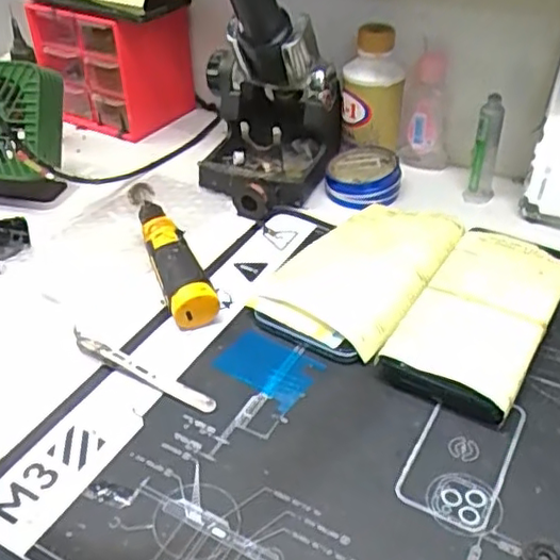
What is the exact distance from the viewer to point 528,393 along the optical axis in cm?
39.2

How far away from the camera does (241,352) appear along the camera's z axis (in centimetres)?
42.1

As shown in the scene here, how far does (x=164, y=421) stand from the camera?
1.249ft

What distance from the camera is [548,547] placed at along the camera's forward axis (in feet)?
1.038

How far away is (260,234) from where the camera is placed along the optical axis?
1.715ft

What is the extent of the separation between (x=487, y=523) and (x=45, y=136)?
47.7 centimetres

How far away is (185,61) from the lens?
27.72 inches

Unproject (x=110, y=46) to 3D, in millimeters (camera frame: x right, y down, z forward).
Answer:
(-165, -227, 649)

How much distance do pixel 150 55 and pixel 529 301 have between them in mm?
428

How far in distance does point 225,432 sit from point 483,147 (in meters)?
0.313

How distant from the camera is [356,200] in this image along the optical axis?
0.558m

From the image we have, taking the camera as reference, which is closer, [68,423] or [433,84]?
[68,423]

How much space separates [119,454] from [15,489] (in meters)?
0.055

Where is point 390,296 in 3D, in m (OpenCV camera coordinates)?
(0.071, 0.011, 0.434)

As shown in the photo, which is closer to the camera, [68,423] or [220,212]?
[68,423]

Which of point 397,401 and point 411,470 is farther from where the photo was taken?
point 397,401

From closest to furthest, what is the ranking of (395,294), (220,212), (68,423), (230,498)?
(230,498) < (68,423) < (395,294) < (220,212)

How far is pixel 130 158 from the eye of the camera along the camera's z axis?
67.6cm

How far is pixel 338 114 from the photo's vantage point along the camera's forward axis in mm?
583

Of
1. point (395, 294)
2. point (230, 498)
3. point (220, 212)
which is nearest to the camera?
point (230, 498)

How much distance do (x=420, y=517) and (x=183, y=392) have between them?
14.9 cm

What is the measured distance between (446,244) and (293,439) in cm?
18.8

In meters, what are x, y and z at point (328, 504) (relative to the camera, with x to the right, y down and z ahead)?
(0.024, 0.112, 0.338)
